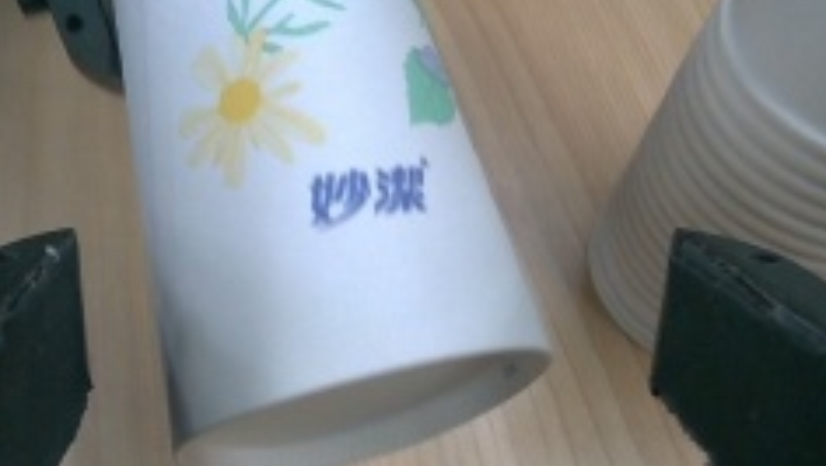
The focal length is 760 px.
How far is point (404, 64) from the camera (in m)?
0.12
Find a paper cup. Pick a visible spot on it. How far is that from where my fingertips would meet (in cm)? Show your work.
Where the fingertips would meet: at (363, 271), depth ≈ 11.2 cm
Paper cup: at (351, 331), depth ≈ 9.7 cm
Forward = object depth - fingertip depth = 9.7 - 11.2 = -1.5 cm
Right of the fingertips ≈ -0.3 cm
Down from the fingertips ≈ 0.7 cm
Total distance = sqrt(forward^2 + right^2 + down^2) = sqrt((-1.5)^2 + (-0.3)^2 + 0.7^2) = 1.7 cm
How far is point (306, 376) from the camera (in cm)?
9.6
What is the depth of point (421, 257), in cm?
10.1
